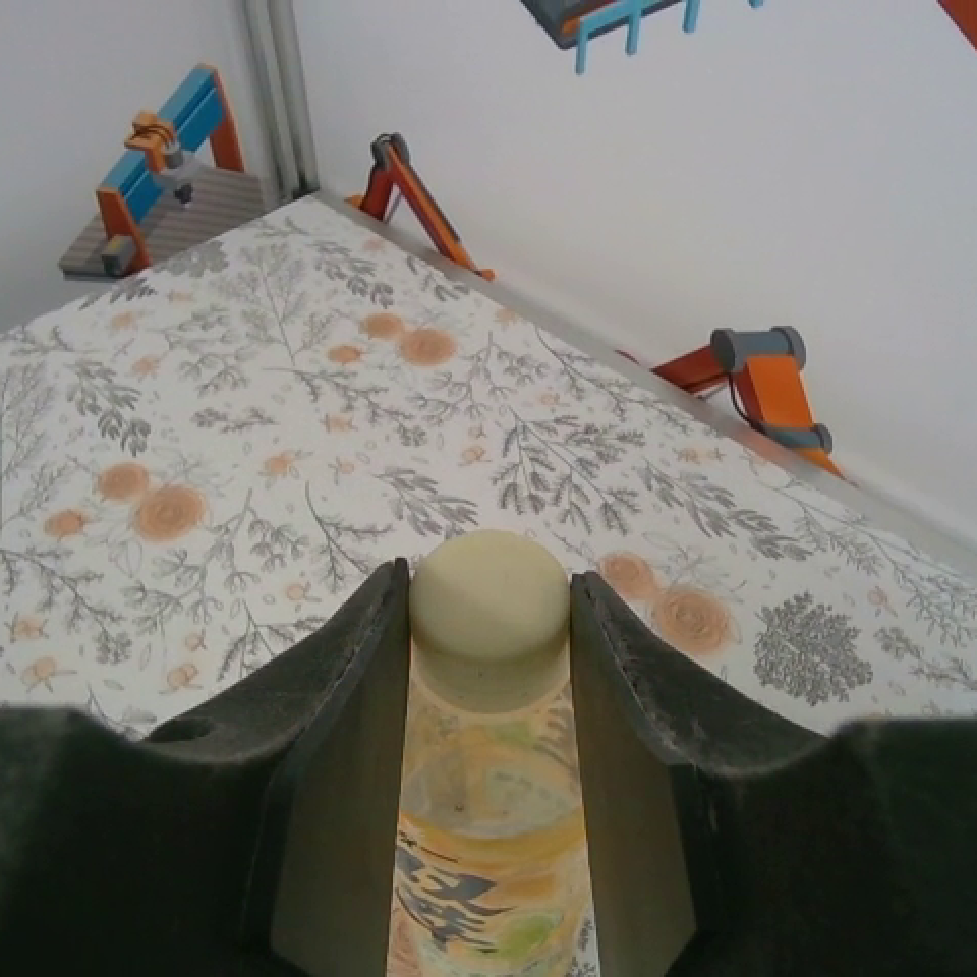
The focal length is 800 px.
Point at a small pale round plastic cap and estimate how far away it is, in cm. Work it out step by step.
Position in the image: (487, 595)
Opposite edges: (489, 532), (489, 711)
Size in the image = 711 − 532 = 179 px
Actual size ≈ 3.2 cm
Depth = focal length × actual size ÷ size in the image = 800 × 3.2 ÷ 179 = 14.3 cm
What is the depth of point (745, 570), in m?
0.430
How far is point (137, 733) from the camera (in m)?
0.364
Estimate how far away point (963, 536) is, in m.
0.460
